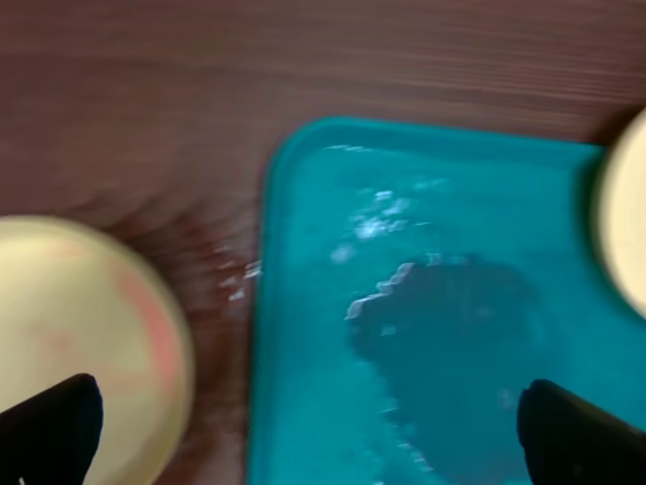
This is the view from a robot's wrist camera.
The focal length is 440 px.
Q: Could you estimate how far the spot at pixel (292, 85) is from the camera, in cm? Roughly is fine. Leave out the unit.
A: 30
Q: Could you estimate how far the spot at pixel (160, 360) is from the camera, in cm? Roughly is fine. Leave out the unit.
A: 26
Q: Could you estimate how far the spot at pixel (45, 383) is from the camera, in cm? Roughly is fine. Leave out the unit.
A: 26
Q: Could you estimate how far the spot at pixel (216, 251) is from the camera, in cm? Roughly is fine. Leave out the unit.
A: 28
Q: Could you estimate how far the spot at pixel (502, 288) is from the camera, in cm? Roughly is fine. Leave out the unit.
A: 32
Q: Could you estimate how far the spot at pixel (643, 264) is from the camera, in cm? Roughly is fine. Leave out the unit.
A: 33
